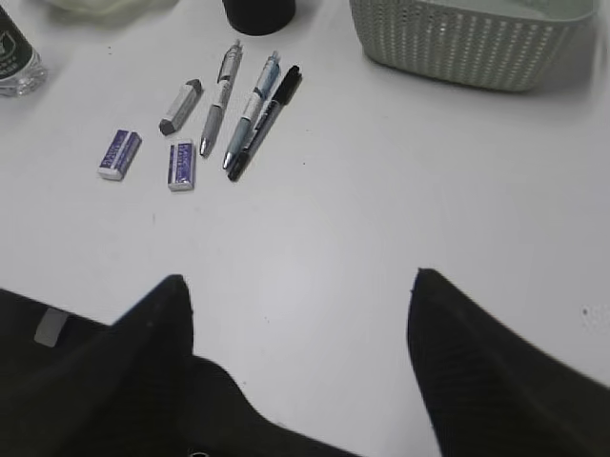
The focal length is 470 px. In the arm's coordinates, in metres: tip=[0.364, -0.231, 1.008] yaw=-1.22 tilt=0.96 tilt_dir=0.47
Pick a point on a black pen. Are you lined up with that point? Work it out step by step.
Black pen: at (284, 92)
Going straight down, the gripper lands at: (349, 414)
Offset right in the image ~ -0.045 m
Offset up in the image ~ 0.285 m
Image right, in the arm's axes = (cos(yaw), sin(yaw)) = (cos(-1.22), sin(-1.22)) = (0.344, -0.939)
Image up, in the arm's axes = (-sin(yaw), cos(yaw)) = (0.939, 0.344)
Move = offset right * image right + offset up * image up = -0.045 * (0.344, -0.939) + 0.285 * (0.939, 0.344) = (0.252, 0.140) m
Goal = tip + move = (0.364, -0.231) + (0.252, 0.140) = (0.616, -0.091) m
Distance to move = sqrt(0.252**2 + 0.140**2) = 0.288 m
Lined up (within 0.02 m)? 0.288 >= 0.02, so no
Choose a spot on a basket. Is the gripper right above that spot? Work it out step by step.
Basket: at (498, 45)
Going straight down, the gripper lands at: (349, 414)
Offset right in the image ~ 0.139 m
Offset up in the image ~ 0.262 m
Image right, in the arm's axes = (cos(yaw), sin(yaw)) = (cos(-1.22), sin(-1.22)) = (0.344, -0.939)
Image up, in the arm's axes = (-sin(yaw), cos(yaw)) = (0.939, 0.344)
Move = offset right * image right + offset up * image up = 0.139 * (0.344, -0.939) + 0.262 * (0.939, 0.344) = (0.294, -0.040) m
Goal = tip + move = (0.364, -0.231) + (0.294, -0.040) = (0.658, -0.271) m
Distance to move = sqrt(0.294**2 + (-0.040)**2) = 0.297 m
Lined up (within 0.02 m)? 0.297 >= 0.02, so no
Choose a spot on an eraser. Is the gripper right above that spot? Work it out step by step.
Eraser: at (126, 143)
Going straight down, the gripper lands at: (349, 414)
Offset right in the image ~ -0.191 m
Offset up in the image ~ 0.235 m
Image right, in the arm's axes = (cos(yaw), sin(yaw)) = (cos(-1.22), sin(-1.22)) = (0.344, -0.939)
Image up, in the arm's axes = (-sin(yaw), cos(yaw)) = (0.939, 0.344)
Move = offset right * image right + offset up * image up = -0.191 * (0.344, -0.939) + 0.235 * (0.939, 0.344) = (0.155, 0.260) m
Goal = tip + move = (0.364, -0.231) + (0.155, 0.260) = (0.519, 0.029) m
Distance to move = sqrt(0.155**2 + 0.260**2) = 0.303 m
Lined up (within 0.02 m)? 0.303 >= 0.02, so no
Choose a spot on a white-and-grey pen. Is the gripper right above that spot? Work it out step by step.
White-and-grey pen: at (232, 61)
Going straight down, the gripper lands at: (349, 414)
Offset right in the image ~ -0.099 m
Offset up in the image ~ 0.332 m
Image right, in the arm's axes = (cos(yaw), sin(yaw)) = (cos(-1.22), sin(-1.22)) = (0.344, -0.939)
Image up, in the arm's axes = (-sin(yaw), cos(yaw)) = (0.939, 0.344)
Move = offset right * image right + offset up * image up = -0.099 * (0.344, -0.939) + 0.332 * (0.939, 0.344) = (0.278, 0.207) m
Goal = tip + move = (0.364, -0.231) + (0.278, 0.207) = (0.642, -0.024) m
Distance to move = sqrt(0.278**2 + 0.207**2) = 0.347 m
Lined up (within 0.02 m)? 0.347 >= 0.02, so no
